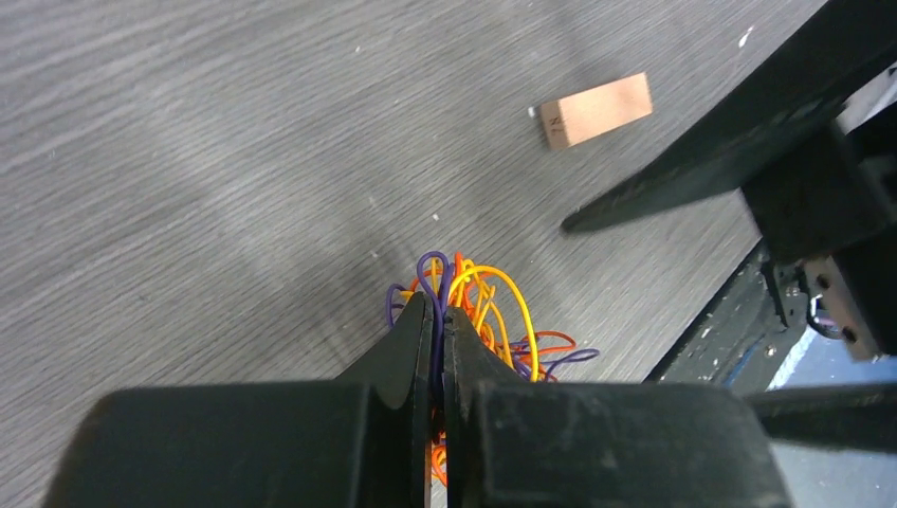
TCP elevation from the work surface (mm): 57
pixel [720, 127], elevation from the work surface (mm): 107
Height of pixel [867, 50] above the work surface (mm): 141
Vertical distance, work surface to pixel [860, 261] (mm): 127
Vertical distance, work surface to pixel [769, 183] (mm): 102
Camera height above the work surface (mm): 185
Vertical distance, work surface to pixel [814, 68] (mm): 131
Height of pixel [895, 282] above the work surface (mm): 135
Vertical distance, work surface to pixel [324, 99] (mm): 0
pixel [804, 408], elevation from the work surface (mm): 132
